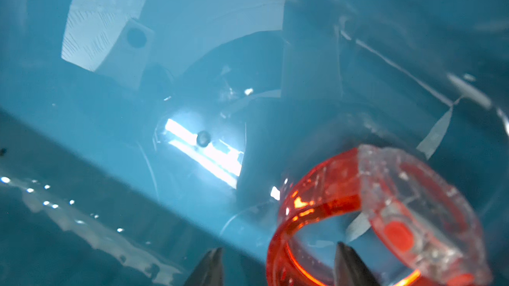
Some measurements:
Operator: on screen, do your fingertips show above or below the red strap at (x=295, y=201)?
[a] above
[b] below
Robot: [b]
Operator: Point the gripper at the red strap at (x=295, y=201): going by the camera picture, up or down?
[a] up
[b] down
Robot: [a]
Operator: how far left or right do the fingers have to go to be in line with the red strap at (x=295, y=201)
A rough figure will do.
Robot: 6 millimetres right
